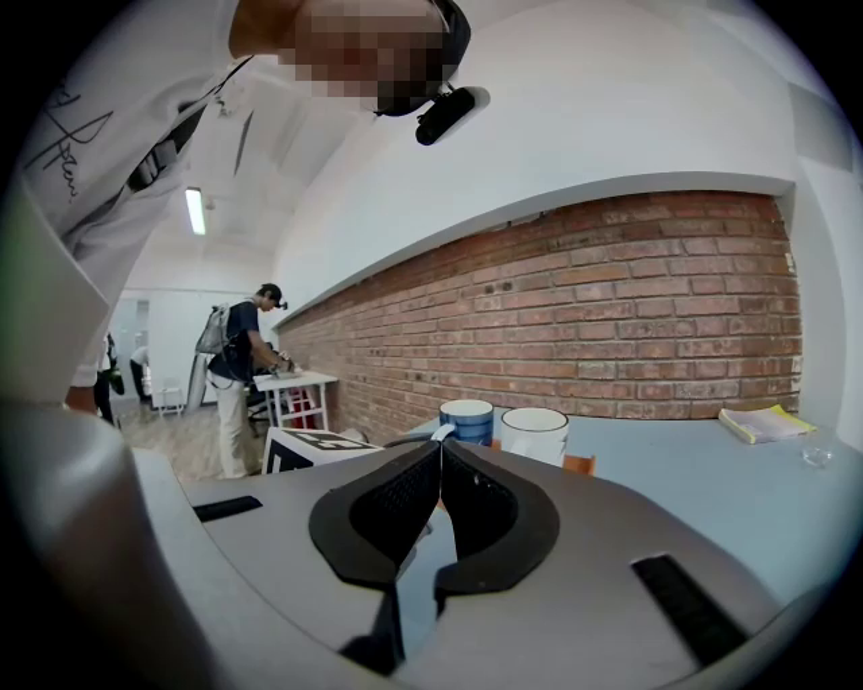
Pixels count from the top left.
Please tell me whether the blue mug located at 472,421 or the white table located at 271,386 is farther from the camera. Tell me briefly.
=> the white table
